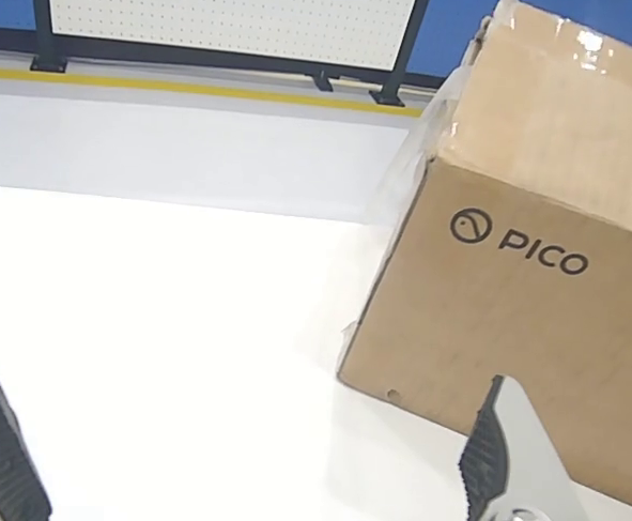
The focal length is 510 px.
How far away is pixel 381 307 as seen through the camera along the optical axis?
298 millimetres

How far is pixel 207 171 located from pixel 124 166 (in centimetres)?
26.7

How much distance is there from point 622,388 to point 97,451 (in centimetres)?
28.4

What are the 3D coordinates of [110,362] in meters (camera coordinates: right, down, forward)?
(-0.131, 0.064, 0.312)

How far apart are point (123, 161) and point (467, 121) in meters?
1.556

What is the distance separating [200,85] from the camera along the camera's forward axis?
7.144 feet

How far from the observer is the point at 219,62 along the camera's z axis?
88.42 inches

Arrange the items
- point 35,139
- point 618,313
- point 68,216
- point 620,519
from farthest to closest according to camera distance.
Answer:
1. point 35,139
2. point 68,216
3. point 620,519
4. point 618,313

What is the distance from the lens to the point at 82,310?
1.110 feet

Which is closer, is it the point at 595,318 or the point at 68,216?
the point at 595,318

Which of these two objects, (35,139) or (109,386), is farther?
(35,139)

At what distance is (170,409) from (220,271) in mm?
135

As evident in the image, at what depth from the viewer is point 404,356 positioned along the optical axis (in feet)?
1.029

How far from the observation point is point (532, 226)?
0.248m

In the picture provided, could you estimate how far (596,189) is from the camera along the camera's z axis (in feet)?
0.821

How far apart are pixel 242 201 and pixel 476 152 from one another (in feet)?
4.625

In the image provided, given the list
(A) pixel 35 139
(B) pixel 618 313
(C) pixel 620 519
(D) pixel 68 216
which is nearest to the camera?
(B) pixel 618 313

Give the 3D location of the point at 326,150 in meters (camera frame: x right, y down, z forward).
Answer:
(0.034, -0.397, 1.998)

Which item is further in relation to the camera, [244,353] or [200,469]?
[244,353]

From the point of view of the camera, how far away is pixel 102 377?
0.301 m

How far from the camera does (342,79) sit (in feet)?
8.007

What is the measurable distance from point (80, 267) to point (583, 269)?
0.319 meters

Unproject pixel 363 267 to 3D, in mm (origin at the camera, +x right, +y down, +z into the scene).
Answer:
(39, 7, 448)
